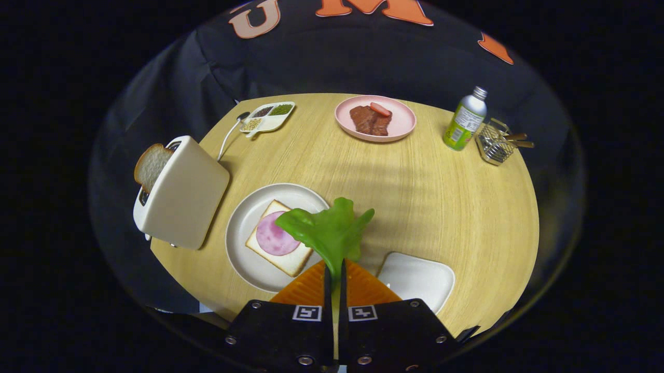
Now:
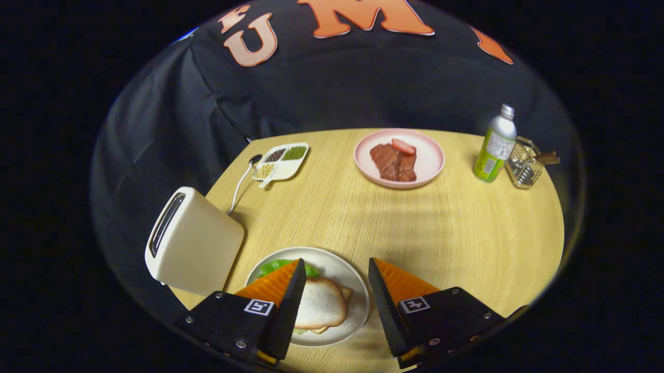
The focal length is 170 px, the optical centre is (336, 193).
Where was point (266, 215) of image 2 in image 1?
[251, 161]
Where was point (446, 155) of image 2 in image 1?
[419, 120]
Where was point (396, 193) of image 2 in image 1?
[368, 146]
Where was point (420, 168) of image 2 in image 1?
[392, 127]
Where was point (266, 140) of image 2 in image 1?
[255, 100]
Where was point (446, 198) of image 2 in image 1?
[414, 155]
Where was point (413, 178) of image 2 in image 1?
[384, 134]
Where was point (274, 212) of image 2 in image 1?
[258, 159]
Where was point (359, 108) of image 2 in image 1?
[346, 75]
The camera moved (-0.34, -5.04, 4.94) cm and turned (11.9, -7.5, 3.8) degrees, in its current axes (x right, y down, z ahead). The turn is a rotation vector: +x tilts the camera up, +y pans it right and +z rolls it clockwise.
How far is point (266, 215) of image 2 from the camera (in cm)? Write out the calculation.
In image 1: (251, 161)
Lens distortion: too large to triangulate
Depth ~ 35.4 cm
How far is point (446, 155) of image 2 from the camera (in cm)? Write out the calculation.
In image 1: (419, 120)
Lens distortion: too large to triangulate
Depth ~ 34.7 cm
